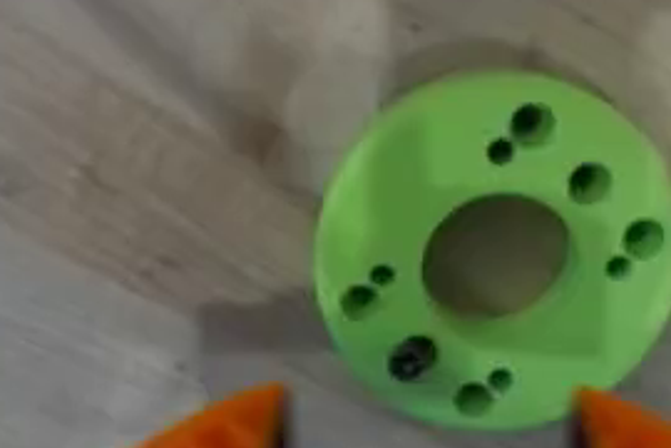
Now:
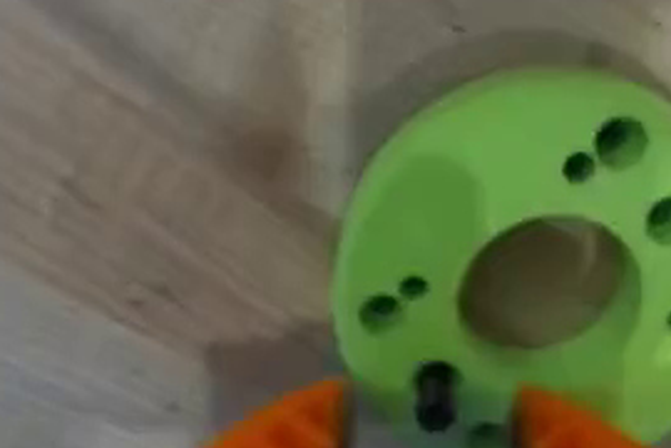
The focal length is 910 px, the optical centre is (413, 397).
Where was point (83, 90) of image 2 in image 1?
[99, 89]
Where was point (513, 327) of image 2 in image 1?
[476, 288]
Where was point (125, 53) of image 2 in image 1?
[134, 56]
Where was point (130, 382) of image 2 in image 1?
[143, 345]
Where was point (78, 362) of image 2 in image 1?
[97, 327]
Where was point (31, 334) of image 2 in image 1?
[56, 304]
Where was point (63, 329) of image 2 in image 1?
[84, 299]
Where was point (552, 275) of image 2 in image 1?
[509, 241]
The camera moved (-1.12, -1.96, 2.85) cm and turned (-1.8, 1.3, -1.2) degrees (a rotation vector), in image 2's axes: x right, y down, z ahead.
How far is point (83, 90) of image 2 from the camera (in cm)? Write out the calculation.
Same point in image 1: (99, 89)
Lens distortion: small
Corrected for the turn = (99, 89) rotated by (1.8, -1.3, 1.2) degrees = (79, 47)
Shift in y = 47 − 90 = -43 px
Pixels from centre = 47 − 397 = -350 px
Depth = (focal length × move down − pixels from centre × move ahead) ÷ shift = (910 × (-1.96) − (-350) × 2.85) ÷ (-43) = (-1783.6 − (-997.5)) ÷ (-43) = -786.1 ÷ (-43) = 18.3 cm
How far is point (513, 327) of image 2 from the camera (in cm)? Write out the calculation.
Same point in image 1: (476, 288)
Lens distortion: small
Corrected for the turn = (476, 288) rotated by (1.8, -1.3, 1.2) degrees = (458, 260)
Shift in y = 260 − 327 = -67 px
Pixels from centre = 260 − 397 = -137 px
Depth = (focal length × move down − pixels from centre × move ahead) ÷ shift = (910 × (-1.96) − (-137) × 2.85) ÷ (-67) = (-1783.6 − (-390.45)) ÷ (-67) = -1393.15 ÷ (-67) = 20.8 cm
